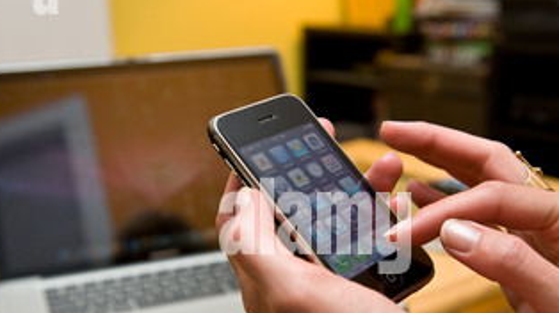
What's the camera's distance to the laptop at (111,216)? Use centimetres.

115.7 centimetres

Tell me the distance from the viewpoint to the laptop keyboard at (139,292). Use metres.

1.071 metres

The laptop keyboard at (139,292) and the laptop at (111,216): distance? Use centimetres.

12.4 centimetres

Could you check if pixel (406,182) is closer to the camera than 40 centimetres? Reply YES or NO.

NO

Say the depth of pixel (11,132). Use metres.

1.110 metres

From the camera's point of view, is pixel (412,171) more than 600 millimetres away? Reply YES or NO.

YES

